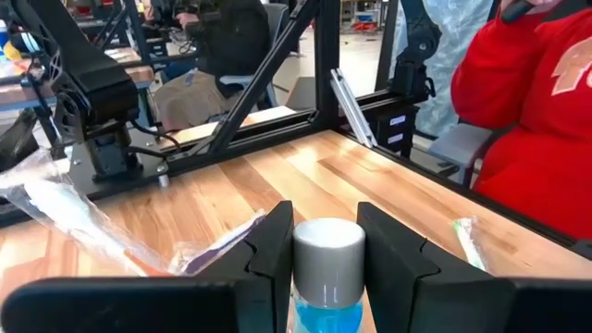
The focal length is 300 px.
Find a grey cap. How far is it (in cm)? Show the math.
Pixel: (329, 239)
Edges: (329, 218), (329, 308)
Size in pixels = 308 - 218 = 90 px
True size ≈ 2.7 cm
Depth = focal length × true size / size in pixels = 300 × 2.7 / 90 = 9.0 cm
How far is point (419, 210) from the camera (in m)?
0.350
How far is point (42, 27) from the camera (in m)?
0.337
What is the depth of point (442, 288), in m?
0.056
